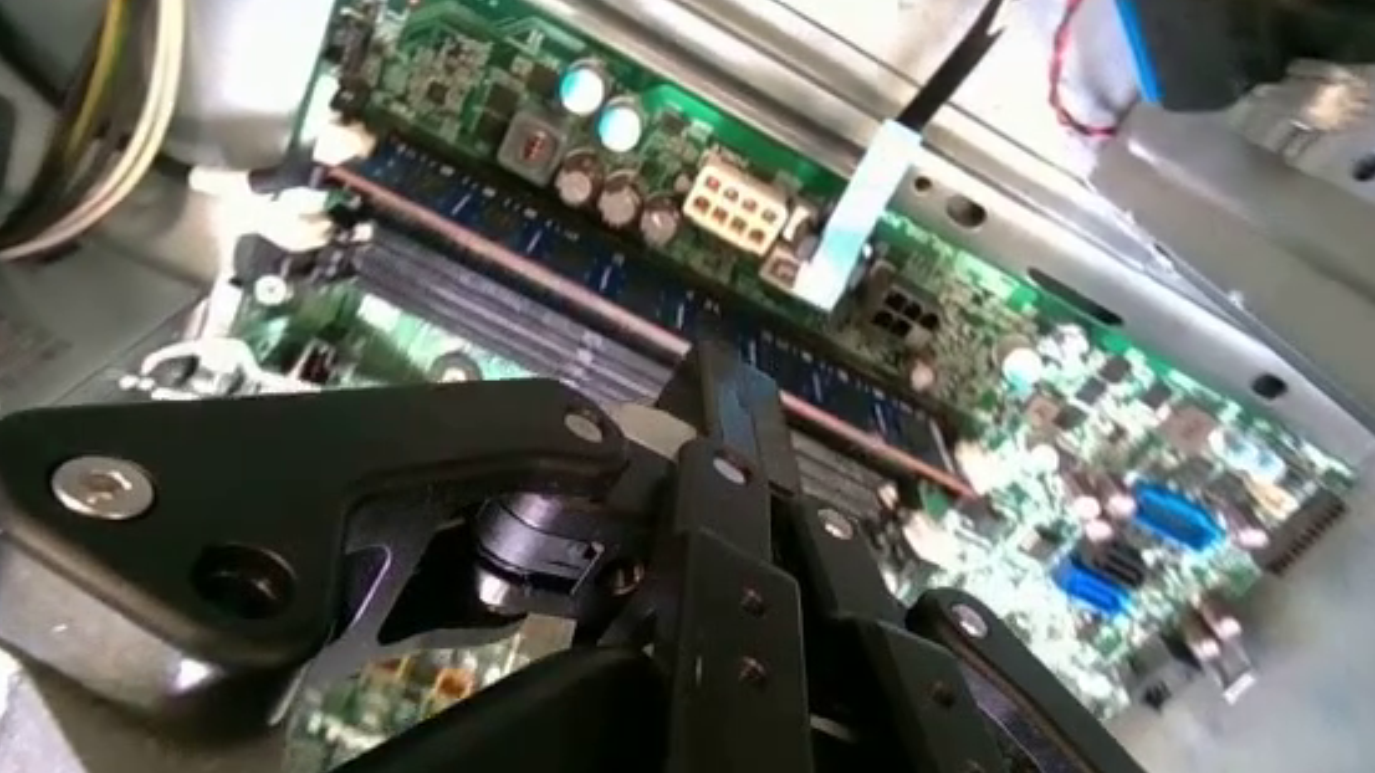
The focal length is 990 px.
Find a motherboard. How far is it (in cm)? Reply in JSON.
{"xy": [565, 217], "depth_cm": 19.7}
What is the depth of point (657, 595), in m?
0.095
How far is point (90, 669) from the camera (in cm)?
6.6
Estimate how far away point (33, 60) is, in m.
0.203
